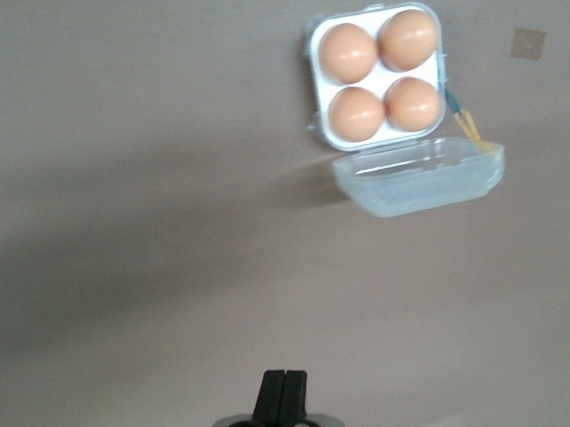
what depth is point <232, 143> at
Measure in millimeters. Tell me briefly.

It's about 376 mm away.

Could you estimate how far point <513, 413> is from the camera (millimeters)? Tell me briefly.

Maybe 519 mm.

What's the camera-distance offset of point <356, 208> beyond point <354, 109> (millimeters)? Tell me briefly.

Depth difference is 83 mm.

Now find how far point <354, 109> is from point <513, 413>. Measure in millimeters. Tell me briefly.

Estimated: 444 mm.

